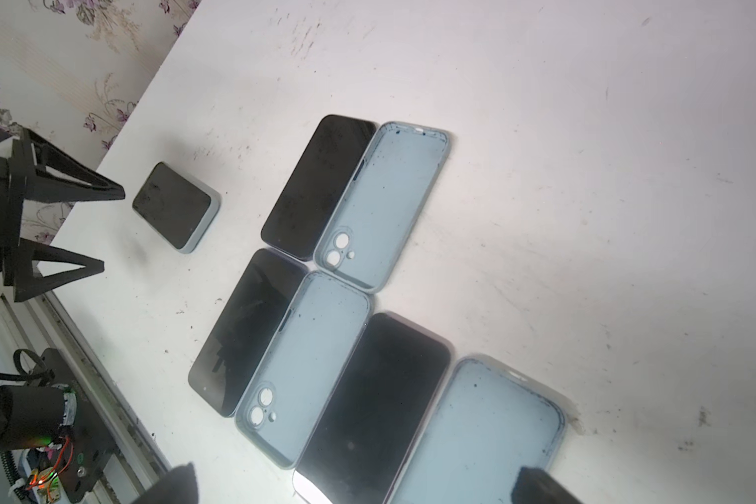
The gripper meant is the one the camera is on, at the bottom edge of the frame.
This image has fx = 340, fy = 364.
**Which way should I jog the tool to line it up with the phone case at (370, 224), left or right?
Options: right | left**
right

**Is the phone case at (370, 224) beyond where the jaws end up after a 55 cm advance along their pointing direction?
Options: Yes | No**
No

